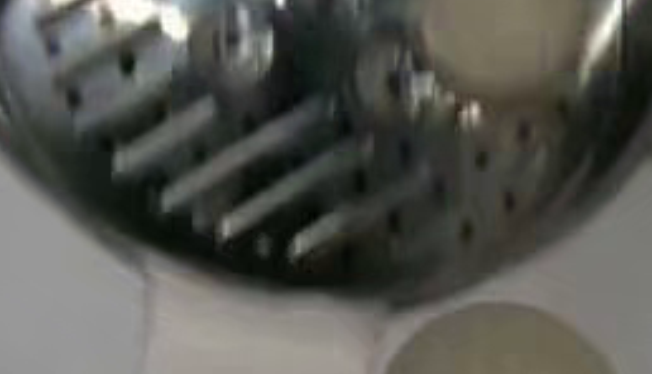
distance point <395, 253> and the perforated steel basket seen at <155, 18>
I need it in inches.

~5.6 in

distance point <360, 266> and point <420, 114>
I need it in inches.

~2.9 in

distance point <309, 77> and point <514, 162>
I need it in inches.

~3.9 in

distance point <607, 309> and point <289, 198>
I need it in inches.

~10.0 in

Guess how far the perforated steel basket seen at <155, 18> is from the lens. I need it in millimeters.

That's 375 mm.

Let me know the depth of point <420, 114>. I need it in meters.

Roughly 0.374 m from the viewpoint.

